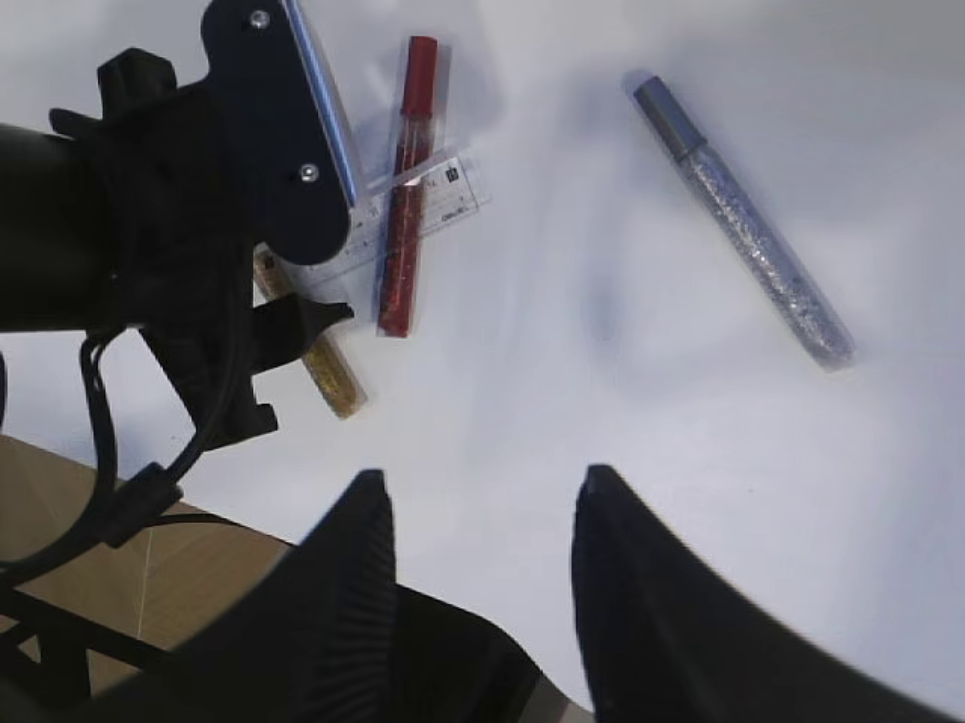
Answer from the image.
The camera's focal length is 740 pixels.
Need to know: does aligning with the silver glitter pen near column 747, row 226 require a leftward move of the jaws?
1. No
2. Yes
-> 1
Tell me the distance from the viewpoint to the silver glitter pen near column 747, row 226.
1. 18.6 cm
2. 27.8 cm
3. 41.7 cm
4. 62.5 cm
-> 2
